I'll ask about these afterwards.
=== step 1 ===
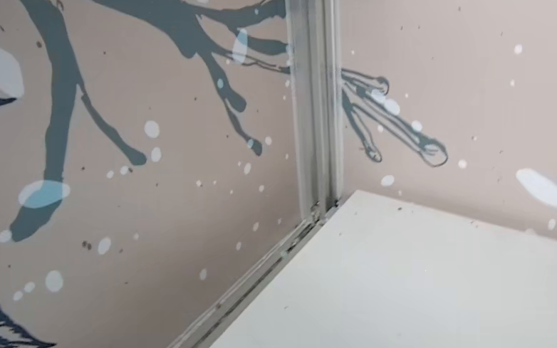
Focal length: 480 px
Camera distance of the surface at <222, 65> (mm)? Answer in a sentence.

From the viewpoint of this photo, the surface at <222, 65> is 476 mm away.

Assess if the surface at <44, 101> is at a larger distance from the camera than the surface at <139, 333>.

No.

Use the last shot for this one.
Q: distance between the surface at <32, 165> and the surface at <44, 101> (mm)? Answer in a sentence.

The actual distance between the surface at <32, 165> and the surface at <44, 101> is close to 39 mm.

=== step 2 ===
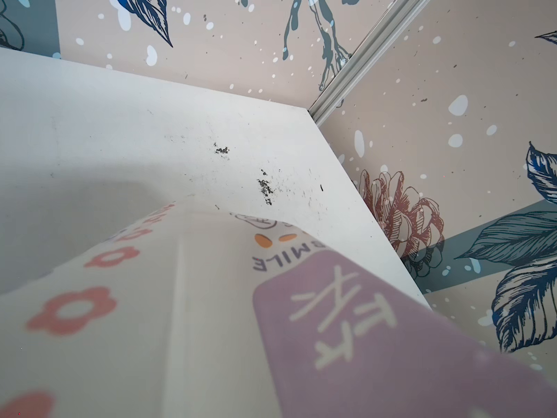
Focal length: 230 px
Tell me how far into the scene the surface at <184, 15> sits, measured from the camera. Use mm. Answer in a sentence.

Along the camera's viewing axis, the surface at <184, 15> is 335 mm out.

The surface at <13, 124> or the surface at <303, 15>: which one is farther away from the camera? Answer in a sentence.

Measured from the camera, the farther of the surface at <13, 124> and the surface at <303, 15> is the surface at <303, 15>.

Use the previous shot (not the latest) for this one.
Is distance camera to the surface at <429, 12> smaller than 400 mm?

No.

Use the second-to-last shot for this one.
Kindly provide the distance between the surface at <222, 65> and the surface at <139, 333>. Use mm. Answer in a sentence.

The vector from the surface at <222, 65> to the surface at <139, 333> has a length of 229 mm.

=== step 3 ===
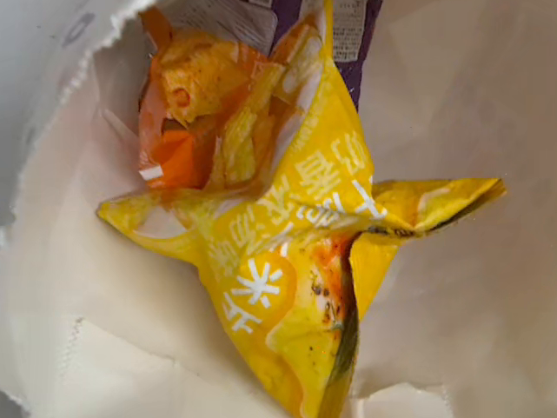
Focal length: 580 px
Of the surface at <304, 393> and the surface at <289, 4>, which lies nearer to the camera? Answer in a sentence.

In the depth comparison of the surface at <304, 393> and the surface at <289, 4>, the closer one is the surface at <304, 393>.

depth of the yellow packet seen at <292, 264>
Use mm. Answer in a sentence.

Relative to the camera, the yellow packet seen at <292, 264> sits at a depth of 209 mm.

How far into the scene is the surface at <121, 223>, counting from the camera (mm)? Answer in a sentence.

The surface at <121, 223> has a depth from the camera of 227 mm.

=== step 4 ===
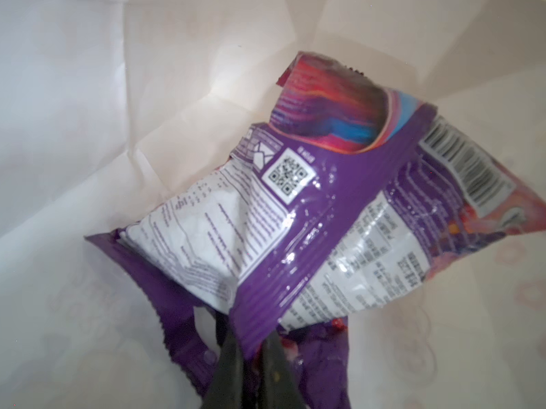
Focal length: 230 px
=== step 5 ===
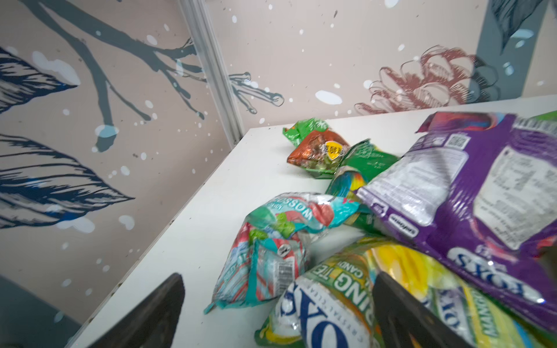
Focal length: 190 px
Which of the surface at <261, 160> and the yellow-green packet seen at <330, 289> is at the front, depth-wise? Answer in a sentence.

Comparing the surface at <261, 160> and the yellow-green packet seen at <330, 289>, the smaller distance from the camera belongs to the yellow-green packet seen at <330, 289>.

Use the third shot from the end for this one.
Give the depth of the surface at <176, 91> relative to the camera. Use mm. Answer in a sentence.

The camera is separated from the surface at <176, 91> by 249 mm.

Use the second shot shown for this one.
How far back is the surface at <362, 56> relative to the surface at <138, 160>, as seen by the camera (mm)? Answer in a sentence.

The range offset of the surface at <362, 56> beyond the surface at <138, 160> is 302 mm.

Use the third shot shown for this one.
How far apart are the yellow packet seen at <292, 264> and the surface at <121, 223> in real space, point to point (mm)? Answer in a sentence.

The vector from the yellow packet seen at <292, 264> to the surface at <121, 223> has a length of 68 mm.

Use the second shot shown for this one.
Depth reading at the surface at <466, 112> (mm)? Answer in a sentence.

The z-distance from the camera to the surface at <466, 112> is 474 mm.

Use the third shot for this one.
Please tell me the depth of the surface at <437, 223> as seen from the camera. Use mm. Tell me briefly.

The depth of the surface at <437, 223> is 223 mm.

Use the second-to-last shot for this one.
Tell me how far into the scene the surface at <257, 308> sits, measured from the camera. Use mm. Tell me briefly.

The surface at <257, 308> is at a depth of 78 mm.

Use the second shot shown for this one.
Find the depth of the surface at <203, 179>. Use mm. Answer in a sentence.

The camera is separated from the surface at <203, 179> by 324 mm.

